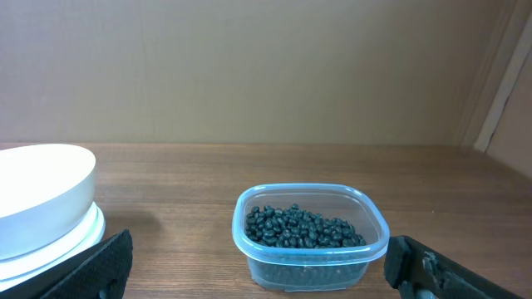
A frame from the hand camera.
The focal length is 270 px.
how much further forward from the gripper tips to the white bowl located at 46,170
9.6 inches
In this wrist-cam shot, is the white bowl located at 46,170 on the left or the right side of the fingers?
left
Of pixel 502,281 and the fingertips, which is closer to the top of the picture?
the fingertips
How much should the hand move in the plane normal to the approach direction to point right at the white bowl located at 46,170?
11.7 inches to the left; 4.2 inches down
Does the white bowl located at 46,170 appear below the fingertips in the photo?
no
